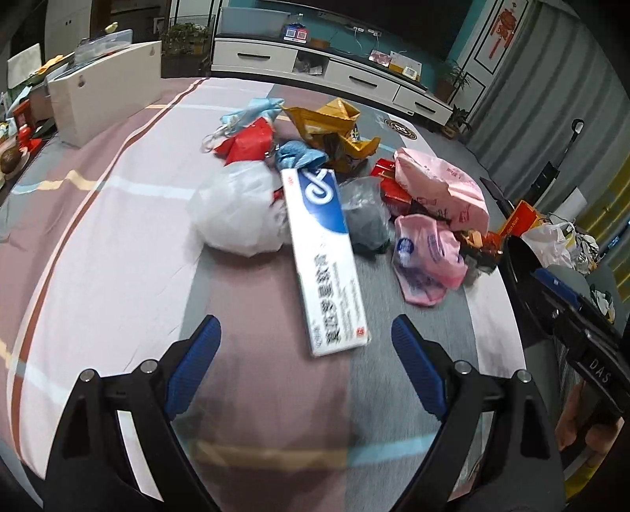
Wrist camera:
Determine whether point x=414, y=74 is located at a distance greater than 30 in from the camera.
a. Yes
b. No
a
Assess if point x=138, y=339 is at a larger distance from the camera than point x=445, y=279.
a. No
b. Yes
a
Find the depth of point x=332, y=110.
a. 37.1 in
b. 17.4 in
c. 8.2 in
c
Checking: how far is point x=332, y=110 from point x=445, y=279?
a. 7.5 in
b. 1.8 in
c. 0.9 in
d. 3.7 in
a
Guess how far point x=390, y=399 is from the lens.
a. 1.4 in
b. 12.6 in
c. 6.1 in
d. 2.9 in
c
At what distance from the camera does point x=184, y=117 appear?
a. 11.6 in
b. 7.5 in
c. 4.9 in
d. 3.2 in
a
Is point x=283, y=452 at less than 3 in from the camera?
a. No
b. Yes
a
